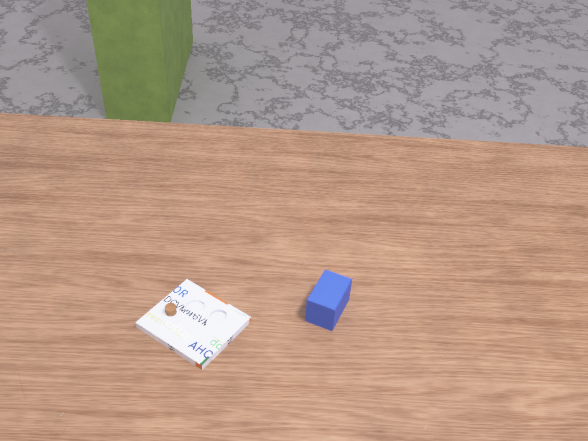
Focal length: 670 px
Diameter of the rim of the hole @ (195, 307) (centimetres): 2.5 cm
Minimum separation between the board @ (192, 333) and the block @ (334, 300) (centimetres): 6.7 cm
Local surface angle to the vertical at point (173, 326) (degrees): 90°
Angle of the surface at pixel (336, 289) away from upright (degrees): 90°
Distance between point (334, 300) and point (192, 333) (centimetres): 17.4 cm
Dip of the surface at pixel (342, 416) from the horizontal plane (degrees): 0°
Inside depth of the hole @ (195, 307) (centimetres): 0.3 cm
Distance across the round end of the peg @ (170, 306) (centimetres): 1.4 cm
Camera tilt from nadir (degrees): 48°
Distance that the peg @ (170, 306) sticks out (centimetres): 1.0 cm
